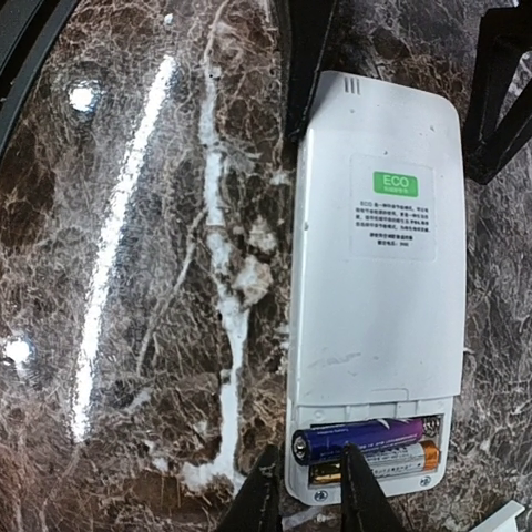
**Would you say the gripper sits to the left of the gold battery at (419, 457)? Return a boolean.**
True

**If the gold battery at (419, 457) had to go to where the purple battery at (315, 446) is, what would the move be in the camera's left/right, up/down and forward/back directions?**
Left: 3.4cm, up: 1.2cm, back: 1.2cm.

